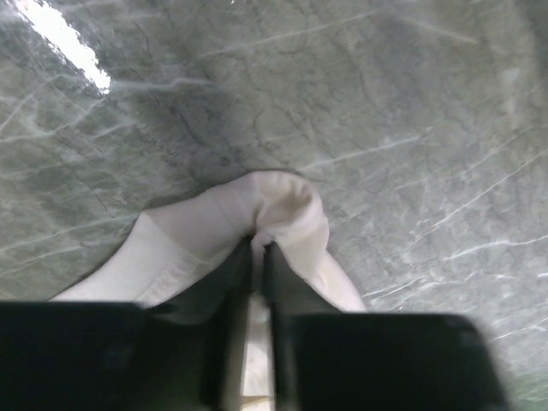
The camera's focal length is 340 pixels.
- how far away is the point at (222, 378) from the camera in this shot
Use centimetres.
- 6.8 centimetres
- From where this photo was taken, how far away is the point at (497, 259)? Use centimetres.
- 21.8 centimetres
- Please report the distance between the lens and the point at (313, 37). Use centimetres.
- 11.0 centimetres
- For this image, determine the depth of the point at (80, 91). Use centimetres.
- 10.2 centimetres
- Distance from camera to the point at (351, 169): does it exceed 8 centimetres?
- yes
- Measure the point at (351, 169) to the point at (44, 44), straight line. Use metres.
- 0.115 metres
